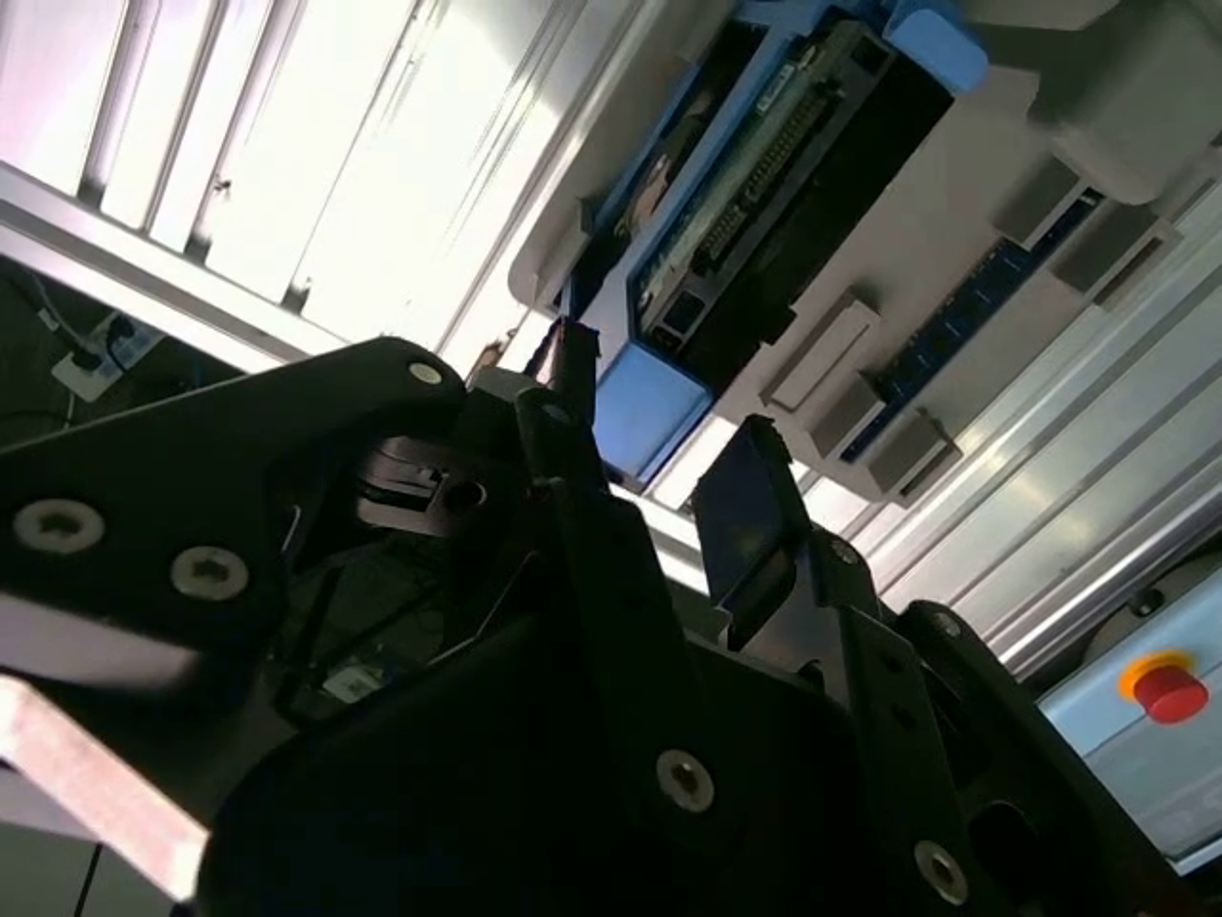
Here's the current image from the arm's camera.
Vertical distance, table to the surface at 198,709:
0.252m
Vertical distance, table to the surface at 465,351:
0.000m
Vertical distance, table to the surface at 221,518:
0.238m
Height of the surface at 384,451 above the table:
0.209m
